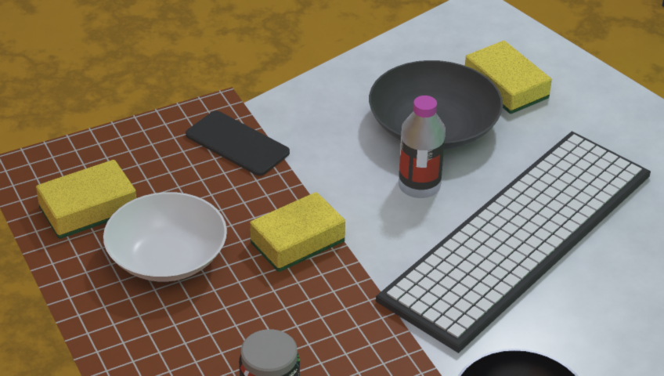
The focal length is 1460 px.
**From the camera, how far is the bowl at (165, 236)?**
~1.90 m

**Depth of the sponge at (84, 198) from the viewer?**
~1.90 m

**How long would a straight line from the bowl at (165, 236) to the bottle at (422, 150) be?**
~0.35 m

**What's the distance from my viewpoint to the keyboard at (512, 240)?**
~1.88 m

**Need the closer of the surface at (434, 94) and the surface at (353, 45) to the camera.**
the surface at (434, 94)

